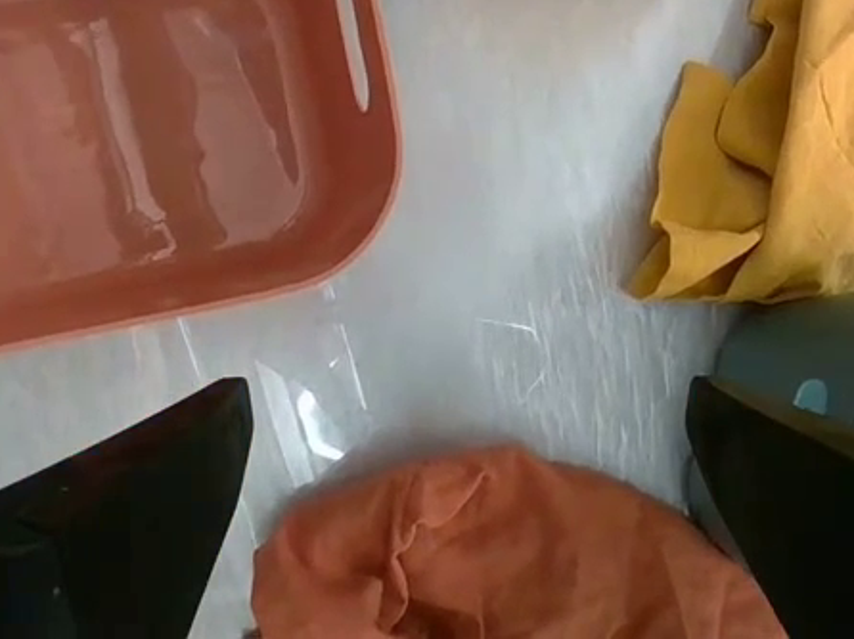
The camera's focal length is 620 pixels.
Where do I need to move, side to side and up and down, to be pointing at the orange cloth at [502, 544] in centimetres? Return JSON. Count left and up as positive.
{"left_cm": -3.5, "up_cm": -18.4}
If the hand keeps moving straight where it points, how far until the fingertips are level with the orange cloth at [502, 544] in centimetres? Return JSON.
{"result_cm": 16.8}
